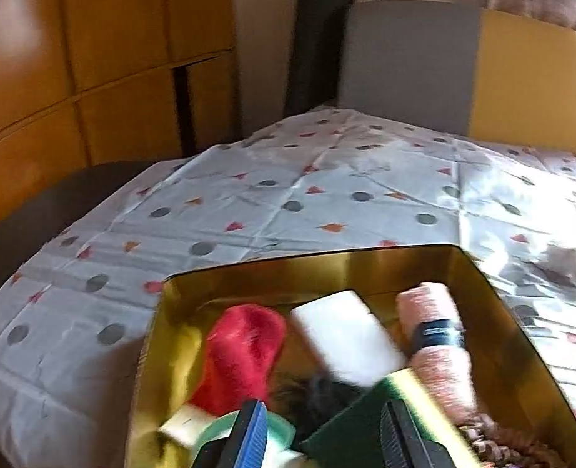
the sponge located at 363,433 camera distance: 17 cm
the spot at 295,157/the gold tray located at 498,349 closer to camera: The gold tray located at 498,349
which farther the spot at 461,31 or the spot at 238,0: The spot at 238,0
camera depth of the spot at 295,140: 79 cm
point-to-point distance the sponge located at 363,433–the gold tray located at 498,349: 17 cm
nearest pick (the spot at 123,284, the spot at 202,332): The spot at 202,332
